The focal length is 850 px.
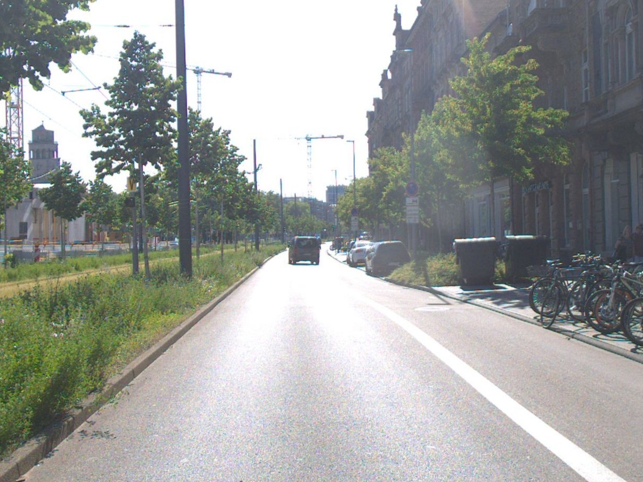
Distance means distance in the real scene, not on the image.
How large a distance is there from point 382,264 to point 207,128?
40.2ft

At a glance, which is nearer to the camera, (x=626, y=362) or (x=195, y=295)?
(x=626, y=362)

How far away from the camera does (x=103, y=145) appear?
1861 centimetres

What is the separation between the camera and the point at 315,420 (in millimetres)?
7375

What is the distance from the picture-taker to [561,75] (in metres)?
36.0

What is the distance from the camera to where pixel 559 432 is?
699 centimetres

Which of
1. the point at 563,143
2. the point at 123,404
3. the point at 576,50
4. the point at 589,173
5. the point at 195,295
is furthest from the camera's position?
the point at 576,50

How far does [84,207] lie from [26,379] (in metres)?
42.8

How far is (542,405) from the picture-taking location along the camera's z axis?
8.19 metres

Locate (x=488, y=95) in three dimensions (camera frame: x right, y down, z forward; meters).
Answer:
(5.70, -4.71, 28.96)

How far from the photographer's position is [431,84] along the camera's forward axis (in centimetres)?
6609

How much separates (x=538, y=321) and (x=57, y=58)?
34.0 ft

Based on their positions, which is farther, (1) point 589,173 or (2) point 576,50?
(2) point 576,50

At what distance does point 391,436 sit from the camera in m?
6.75

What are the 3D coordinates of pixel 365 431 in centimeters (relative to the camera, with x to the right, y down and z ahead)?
(35, 147, 686)

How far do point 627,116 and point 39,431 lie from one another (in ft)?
72.5

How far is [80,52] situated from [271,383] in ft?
12.7

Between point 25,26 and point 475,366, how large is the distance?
6289 mm

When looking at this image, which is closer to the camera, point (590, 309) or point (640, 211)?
point (590, 309)

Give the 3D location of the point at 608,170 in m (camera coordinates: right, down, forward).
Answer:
(10.32, -2.43, 30.72)

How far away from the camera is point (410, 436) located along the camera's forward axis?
22.5 feet

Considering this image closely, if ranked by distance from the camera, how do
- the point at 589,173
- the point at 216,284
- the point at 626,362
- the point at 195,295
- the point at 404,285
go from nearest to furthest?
1. the point at 626,362
2. the point at 195,295
3. the point at 216,284
4. the point at 404,285
5. the point at 589,173

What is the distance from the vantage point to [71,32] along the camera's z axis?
30.4ft
